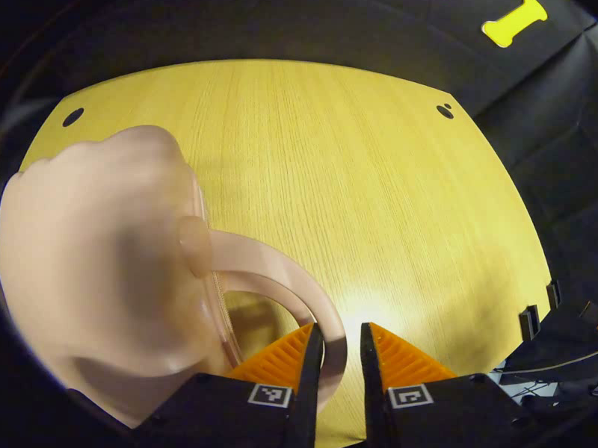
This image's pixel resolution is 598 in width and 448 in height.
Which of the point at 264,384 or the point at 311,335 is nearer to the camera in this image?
the point at 264,384

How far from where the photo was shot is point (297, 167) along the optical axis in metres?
0.328

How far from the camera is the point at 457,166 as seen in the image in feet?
1.345

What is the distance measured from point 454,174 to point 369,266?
11.87 inches

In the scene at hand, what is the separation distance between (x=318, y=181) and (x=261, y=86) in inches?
10.33

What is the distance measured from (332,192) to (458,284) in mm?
245

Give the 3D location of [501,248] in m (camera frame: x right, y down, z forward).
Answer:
(0.378, 0.056, 0.340)

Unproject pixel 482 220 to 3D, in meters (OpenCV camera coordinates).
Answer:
(0.342, -0.006, 0.362)

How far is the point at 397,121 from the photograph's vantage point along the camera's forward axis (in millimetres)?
424

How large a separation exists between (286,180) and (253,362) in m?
0.260

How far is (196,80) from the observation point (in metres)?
0.370

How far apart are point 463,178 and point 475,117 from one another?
1.914ft

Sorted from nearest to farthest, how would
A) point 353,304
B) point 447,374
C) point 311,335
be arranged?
point 447,374 → point 311,335 → point 353,304

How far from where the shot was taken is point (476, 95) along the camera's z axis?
533mm

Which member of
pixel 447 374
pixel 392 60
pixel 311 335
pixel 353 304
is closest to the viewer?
pixel 447 374

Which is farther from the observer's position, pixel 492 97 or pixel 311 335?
pixel 492 97

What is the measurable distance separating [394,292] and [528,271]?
1.223 feet

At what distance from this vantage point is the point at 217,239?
0.439 feet

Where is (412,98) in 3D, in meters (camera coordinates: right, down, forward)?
(0.266, -0.361, 0.478)

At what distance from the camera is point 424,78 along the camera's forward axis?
1.592ft

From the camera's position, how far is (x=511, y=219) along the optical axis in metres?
0.385

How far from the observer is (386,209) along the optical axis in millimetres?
327

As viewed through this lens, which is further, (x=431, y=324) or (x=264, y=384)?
(x=431, y=324)
